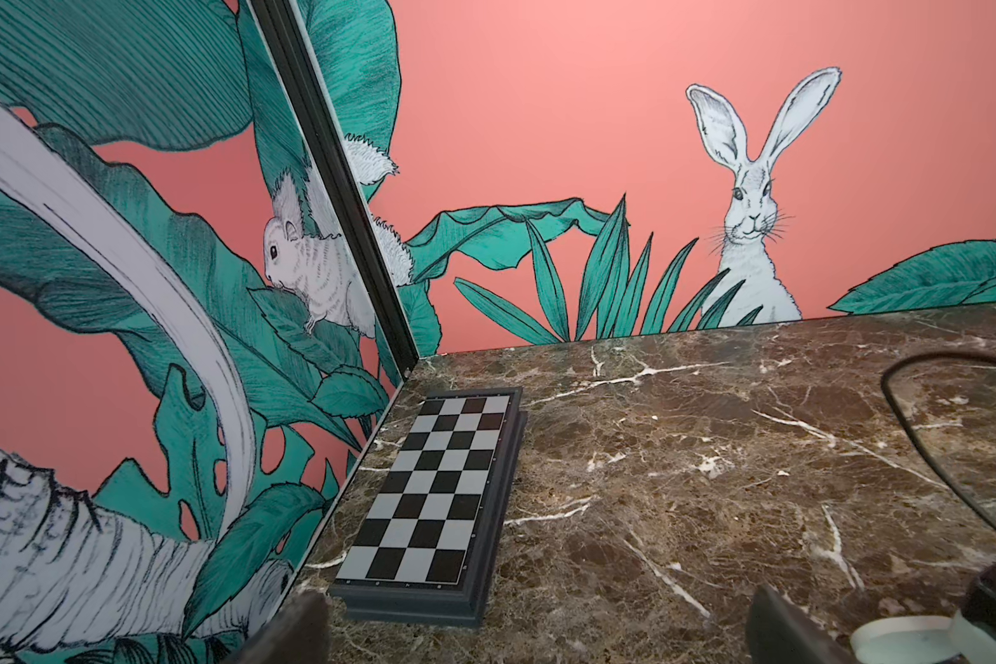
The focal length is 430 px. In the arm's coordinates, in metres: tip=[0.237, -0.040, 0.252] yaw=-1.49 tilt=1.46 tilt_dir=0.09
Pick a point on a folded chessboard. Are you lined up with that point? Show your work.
Folded chessboard: pixel (429, 488)
Going straight down, the gripper lands: below the image
Gap right in the image ≈ -0.130 m
Gap up in the image ≈ 0.244 m
Image right, in the arm's axes = (cos(yaw), sin(yaw)) = (cos(-1.49), sin(-1.49)) = (0.081, -0.997)
Image up, in the arm's axes = (-sin(yaw), cos(yaw)) = (0.997, 0.081)
Move = gap right × image right + gap up × image up = -0.130 × (0.081, -0.997) + 0.244 × (0.997, 0.081) = (0.233, 0.149) m
Target = tip + move = (0.237, -0.040) + (0.233, 0.149) = (0.470, 0.109) m
Length of the move = √(0.233² + 0.149²) = 0.277 m
Lined up (within 0.02 m)? 0.277 ≥ 0.02, so no
